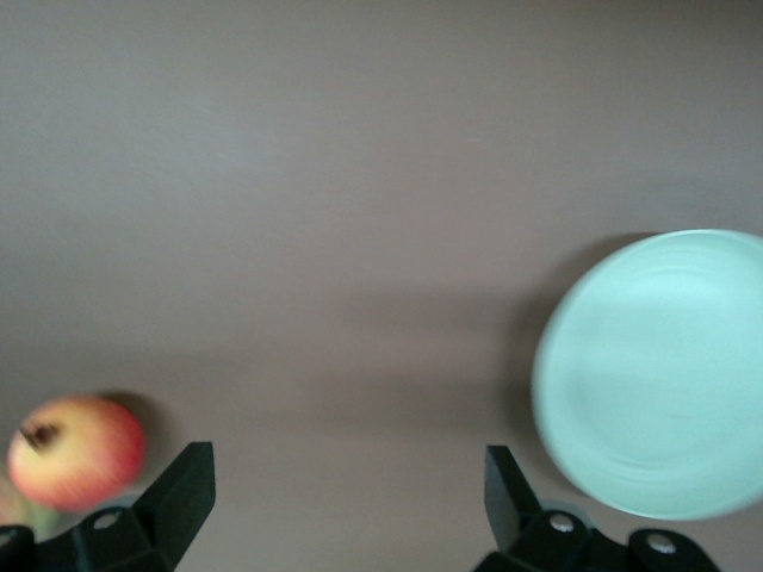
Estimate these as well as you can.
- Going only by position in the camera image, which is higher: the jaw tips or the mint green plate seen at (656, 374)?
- The mint green plate seen at (656, 374) is higher in the camera image.
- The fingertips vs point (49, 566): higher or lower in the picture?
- In the picture, the fingertips appear higher than point (49, 566).
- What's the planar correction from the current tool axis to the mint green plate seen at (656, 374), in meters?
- The sideways and vertical offset from the gripper's axis to the mint green plate seen at (656, 374) is 0.228 meters to the right and 0.032 meters down.
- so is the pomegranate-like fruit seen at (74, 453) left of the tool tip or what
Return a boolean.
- true
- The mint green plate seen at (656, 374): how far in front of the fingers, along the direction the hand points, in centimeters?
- Approx. 19.5 centimeters.
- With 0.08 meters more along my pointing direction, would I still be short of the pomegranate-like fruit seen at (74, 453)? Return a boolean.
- true
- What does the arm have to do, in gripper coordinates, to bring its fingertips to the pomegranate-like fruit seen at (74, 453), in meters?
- Move 0.194 meters to the left, 0.066 meters down and 0.134 meters forward.
